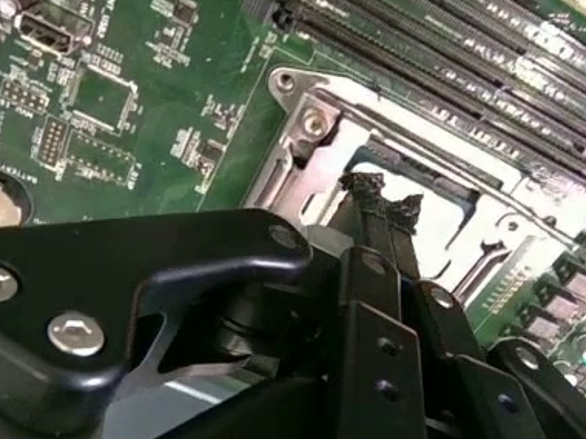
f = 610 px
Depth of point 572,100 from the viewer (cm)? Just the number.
17.2
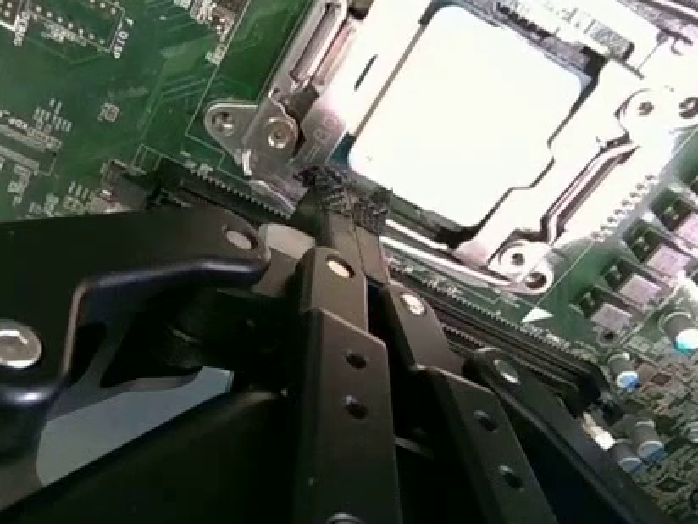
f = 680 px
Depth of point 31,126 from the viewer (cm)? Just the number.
15.8
